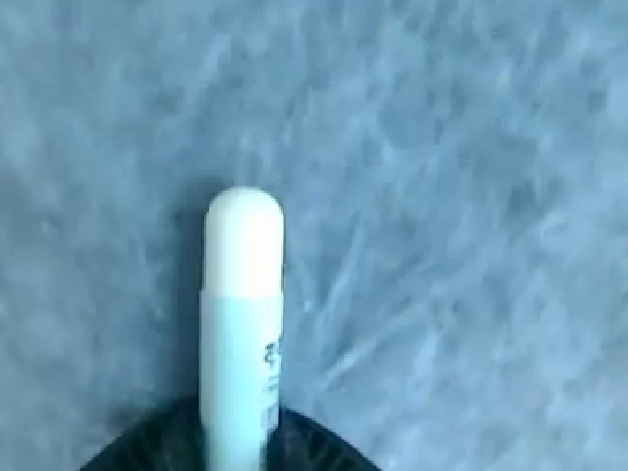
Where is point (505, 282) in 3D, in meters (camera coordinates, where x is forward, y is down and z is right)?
(0.135, 0.009, 0.035)

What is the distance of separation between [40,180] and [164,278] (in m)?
0.027

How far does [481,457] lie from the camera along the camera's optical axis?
0.474 feet

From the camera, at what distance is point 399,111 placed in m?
0.126

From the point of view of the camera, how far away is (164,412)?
0.122 m

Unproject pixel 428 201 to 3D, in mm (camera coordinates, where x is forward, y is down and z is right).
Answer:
(130, -6, 20)

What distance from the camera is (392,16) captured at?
122mm

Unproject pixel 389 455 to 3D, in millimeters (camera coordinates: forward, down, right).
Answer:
(144, 44, 15)

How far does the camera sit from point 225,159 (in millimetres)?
126

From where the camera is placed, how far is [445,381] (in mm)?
140

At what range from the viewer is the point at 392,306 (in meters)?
0.135

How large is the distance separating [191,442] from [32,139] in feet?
0.189

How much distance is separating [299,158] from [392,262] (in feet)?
0.084

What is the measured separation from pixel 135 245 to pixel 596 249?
3.28 inches

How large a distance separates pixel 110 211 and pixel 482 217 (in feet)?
0.217

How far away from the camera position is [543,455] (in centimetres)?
14.5

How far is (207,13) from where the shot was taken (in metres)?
0.120

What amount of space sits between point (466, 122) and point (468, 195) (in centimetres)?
1.3
